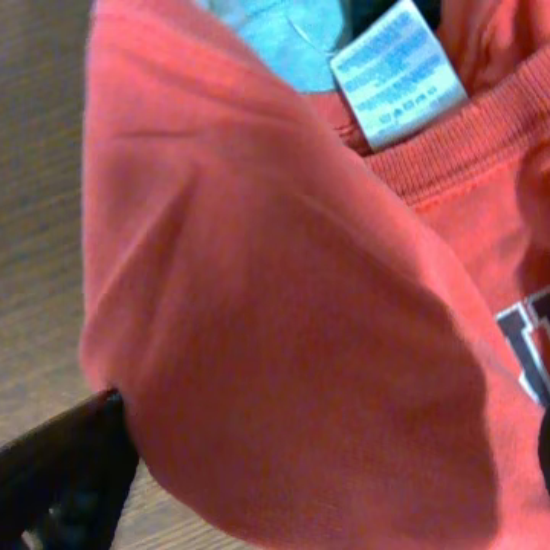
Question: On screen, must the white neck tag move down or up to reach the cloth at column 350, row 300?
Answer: Down

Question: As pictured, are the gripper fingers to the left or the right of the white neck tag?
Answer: Left

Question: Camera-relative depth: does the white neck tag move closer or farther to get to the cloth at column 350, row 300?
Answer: Closer

